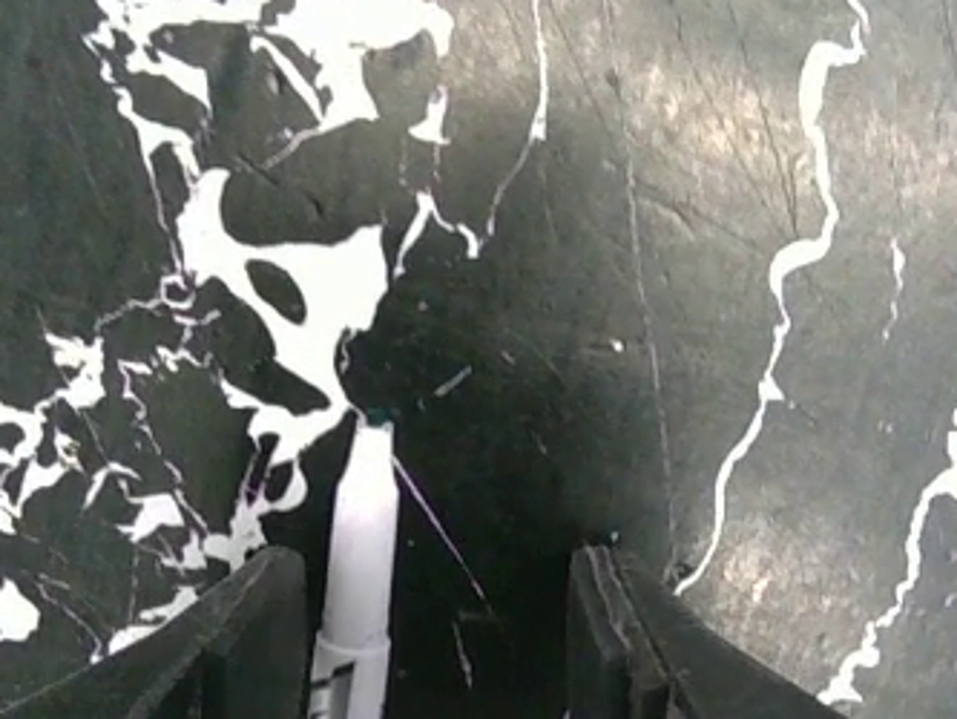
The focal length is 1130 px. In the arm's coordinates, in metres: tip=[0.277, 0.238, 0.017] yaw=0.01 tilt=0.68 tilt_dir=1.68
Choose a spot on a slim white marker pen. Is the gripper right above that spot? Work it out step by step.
Slim white marker pen: pixel (352, 662)
Going straight down, the gripper lands at: (437, 561)
Error right in the image ≈ -0.011 m
Error up in the image ≈ -0.013 m
Image right, in the arm's axes = (cos(yaw), sin(yaw)) = (cos(0.01), sin(0.01)) = (1.000, 0.010)
Image up, in the arm's axes = (-sin(yaw), cos(yaw)) = (-0.010, 1.000)
Move = error right * image right + error up * image up = -0.011 * (1.000, 0.010) + (-0.013) * (-0.010, 1.000) = (-0.011, -0.013) m
New position = tip + move = (0.277, 0.238) + (-0.011, -0.013) = (0.266, 0.225) m
Distance to move = sqrt((-0.011)^2 + (-0.013)^2) = 0.017 m
Lined up (within 0.02 m)? 0.017 < 0.02, so yes
